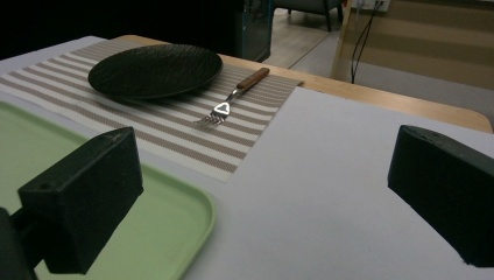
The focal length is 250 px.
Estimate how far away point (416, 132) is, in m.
0.081
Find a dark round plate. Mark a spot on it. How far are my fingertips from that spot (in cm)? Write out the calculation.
Where the fingertips would meet: pixel (266, 154), depth ~ 11.2 cm
Dark round plate: pixel (156, 71), depth ~ 42.8 cm
Forward = object depth - fingertip depth = 42.8 - 11.2 = 31.6 cm
Right of the fingertips ~ -16.1 cm
Down from the fingertips ~ -12.2 cm
Total distance = sqrt(forward**2 + right**2 + down**2) = sqrt(31.6**2 + (-16.1)**2 + (-12.2)**2) = 37.5 cm
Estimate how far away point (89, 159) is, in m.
0.064
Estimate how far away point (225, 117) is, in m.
0.338
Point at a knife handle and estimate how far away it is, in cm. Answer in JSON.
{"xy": [261, 72], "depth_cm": 42.5}
